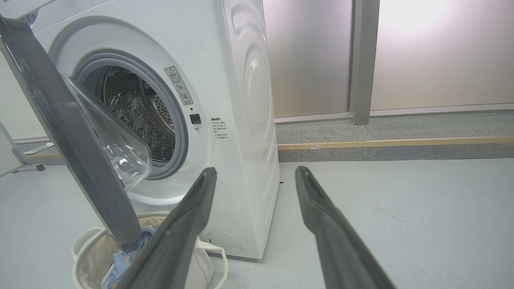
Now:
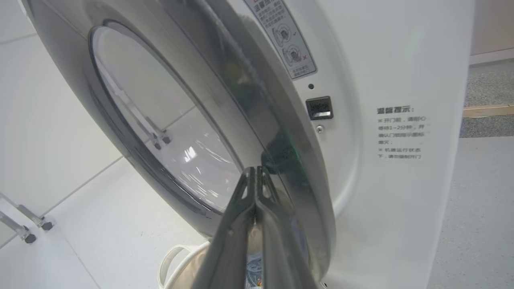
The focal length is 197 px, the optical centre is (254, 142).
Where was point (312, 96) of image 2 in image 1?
[192, 113]
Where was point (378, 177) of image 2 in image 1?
[217, 149]
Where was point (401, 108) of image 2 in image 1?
[218, 118]
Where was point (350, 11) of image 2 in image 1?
[198, 83]
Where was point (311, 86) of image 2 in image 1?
[191, 108]
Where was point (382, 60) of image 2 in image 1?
[209, 100]
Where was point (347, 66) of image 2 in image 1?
[199, 101]
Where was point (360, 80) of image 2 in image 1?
[204, 106]
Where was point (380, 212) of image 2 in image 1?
[221, 168]
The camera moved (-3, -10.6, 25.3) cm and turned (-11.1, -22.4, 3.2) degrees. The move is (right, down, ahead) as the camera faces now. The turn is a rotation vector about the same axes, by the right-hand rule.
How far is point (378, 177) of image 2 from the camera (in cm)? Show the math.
Match in image 1: (217, 149)
Lens distortion: small
Without the rotation = (217, 149) rotated by (11.1, 22.4, -3.2) degrees = (295, 110)
Parallax in x = 295 - 378 = -83 px
Pixels from centre = 295 - 254 = 41 px
Depth = (focal length * move right - pixels from centre * move ahead) / parallax = (197 * (-3) - 41 * 25.3) / (-83) = (-591 - 1037.3) / (-83) = -1628.3 / (-83) = 19.6 cm
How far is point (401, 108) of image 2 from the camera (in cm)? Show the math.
Match in image 1: (218, 118)
Lens distortion: small
Without the rotation = (218, 118) rotated by (11.1, 22.4, -3.2) degrees = (294, 77)
Parallax in x = 294 - 401 = -107 px
Pixels from centre = 294 - 254 = 40 px
Depth = (focal length * move right - pixels from centre * move ahead) / parallax = (197 * (-3) - 40 * 25.3) / (-107) = (-591 - 1012) / (-107) = -1603 / (-107) = 15.0 cm
